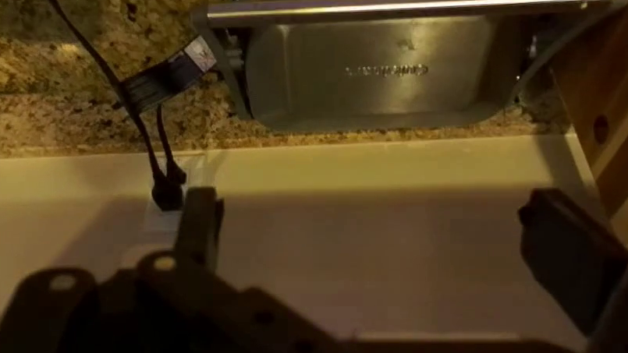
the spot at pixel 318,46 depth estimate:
0.544 m
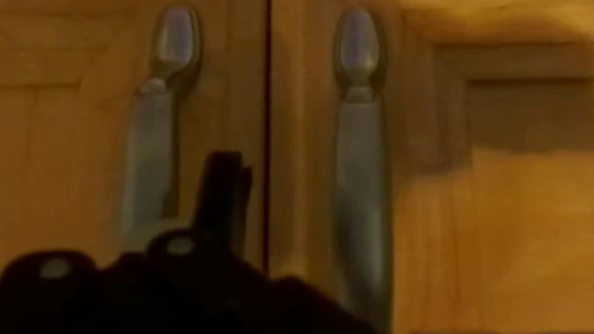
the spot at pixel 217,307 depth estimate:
0.097 m
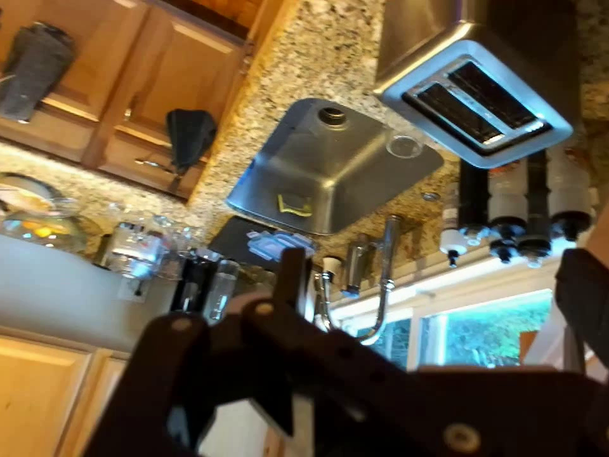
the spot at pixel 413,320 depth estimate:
1.376 m
